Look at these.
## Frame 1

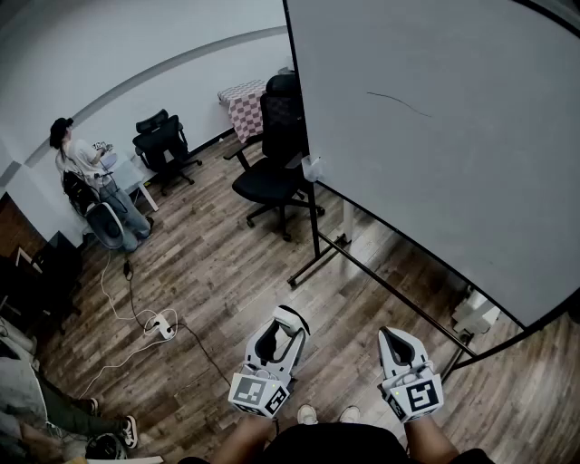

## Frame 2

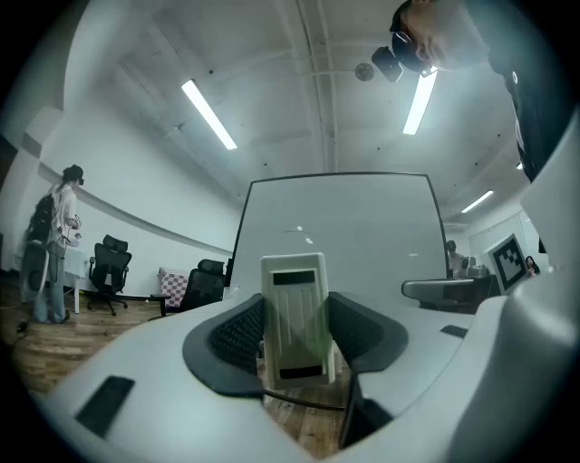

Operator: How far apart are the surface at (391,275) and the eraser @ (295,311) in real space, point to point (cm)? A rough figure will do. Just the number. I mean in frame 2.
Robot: 72
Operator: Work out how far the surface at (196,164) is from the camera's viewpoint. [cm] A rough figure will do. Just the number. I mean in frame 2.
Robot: 277
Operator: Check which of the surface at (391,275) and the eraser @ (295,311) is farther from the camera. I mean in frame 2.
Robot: surface at (391,275)
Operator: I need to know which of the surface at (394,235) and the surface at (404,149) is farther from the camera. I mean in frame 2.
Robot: surface at (404,149)
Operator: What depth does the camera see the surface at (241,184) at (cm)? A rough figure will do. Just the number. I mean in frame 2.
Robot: 415
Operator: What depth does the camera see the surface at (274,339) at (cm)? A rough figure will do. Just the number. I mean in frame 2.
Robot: 8
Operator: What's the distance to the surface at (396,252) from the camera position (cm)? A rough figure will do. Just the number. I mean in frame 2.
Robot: 61
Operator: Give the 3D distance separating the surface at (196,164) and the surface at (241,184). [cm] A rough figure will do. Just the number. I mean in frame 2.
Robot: 157
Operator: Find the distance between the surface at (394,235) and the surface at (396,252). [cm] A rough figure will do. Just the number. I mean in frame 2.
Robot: 9
